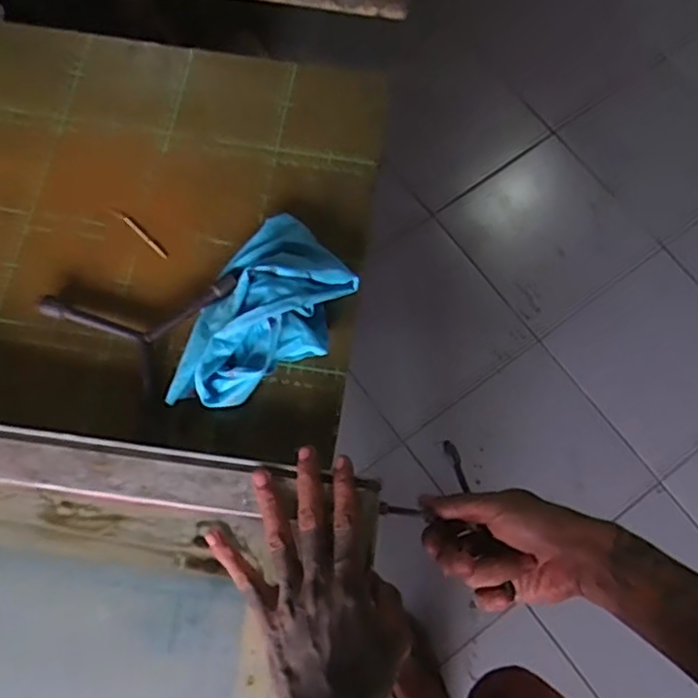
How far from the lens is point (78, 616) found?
47.8cm

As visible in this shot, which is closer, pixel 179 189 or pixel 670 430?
pixel 179 189

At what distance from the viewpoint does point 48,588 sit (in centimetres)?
48.1

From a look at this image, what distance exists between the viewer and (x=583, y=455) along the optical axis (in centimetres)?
137.4

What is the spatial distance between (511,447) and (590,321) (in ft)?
1.32

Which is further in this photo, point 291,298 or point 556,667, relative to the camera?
point 556,667

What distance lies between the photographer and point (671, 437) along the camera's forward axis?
149.2cm

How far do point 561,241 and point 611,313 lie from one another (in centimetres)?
20.3

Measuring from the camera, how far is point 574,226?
1517 mm

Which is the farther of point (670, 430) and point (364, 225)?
point (670, 430)

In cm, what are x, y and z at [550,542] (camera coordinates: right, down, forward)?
(14.0, 13.4, 45.5)

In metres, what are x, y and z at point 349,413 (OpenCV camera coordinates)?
(0.001, 0.134, 1.360)

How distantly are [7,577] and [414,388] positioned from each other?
971 mm

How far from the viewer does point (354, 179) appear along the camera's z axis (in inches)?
22.71

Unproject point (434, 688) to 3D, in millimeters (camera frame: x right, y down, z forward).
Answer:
(162, 644, 1240)

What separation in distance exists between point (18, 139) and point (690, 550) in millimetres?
1367

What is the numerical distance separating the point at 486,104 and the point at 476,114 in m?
0.03

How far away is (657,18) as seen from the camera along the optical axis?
4.694 ft

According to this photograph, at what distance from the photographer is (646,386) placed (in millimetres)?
1496

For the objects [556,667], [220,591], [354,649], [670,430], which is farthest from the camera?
[670,430]

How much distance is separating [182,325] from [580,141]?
138.0cm

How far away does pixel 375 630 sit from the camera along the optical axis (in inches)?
17.66

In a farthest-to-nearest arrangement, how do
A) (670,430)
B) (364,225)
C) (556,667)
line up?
(670,430) → (556,667) → (364,225)
